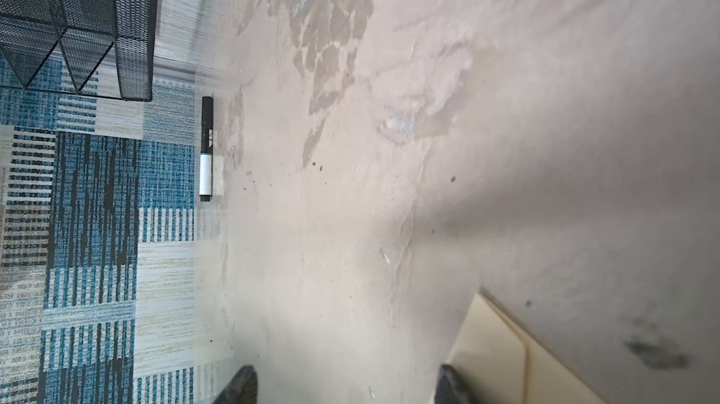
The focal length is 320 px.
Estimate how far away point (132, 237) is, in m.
0.690
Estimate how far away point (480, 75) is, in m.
0.093
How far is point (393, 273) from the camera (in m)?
0.124
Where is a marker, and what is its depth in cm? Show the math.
Pixel: (206, 121)
Edges: (204, 201), (207, 96)
Size in the image = √((207 − 204)² + (201 − 96)²) = 105 px
Actual size ≈ 14.7 cm
Depth = focal length × actual size ÷ size in the image = 320 × 14.7 ÷ 105 = 44.8 cm
